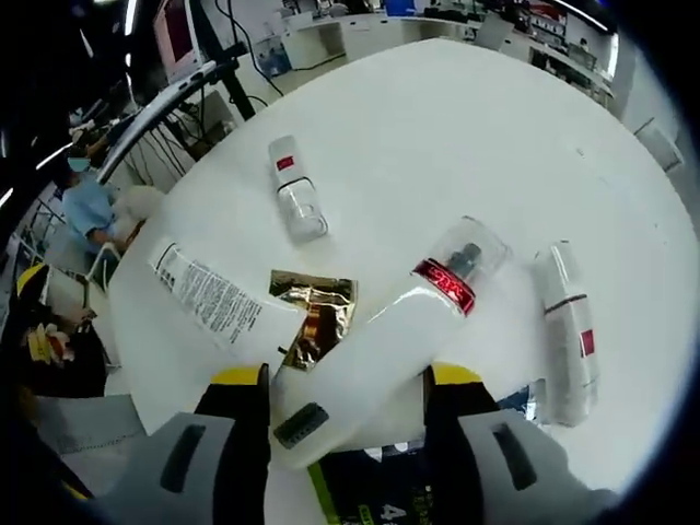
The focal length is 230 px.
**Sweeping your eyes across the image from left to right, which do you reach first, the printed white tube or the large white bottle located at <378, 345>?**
The printed white tube

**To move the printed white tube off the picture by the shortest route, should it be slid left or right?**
Left

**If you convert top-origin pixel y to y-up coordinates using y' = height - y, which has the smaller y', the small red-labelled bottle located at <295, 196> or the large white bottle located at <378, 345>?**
The large white bottle

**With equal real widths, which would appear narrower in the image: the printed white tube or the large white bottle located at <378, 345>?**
The printed white tube

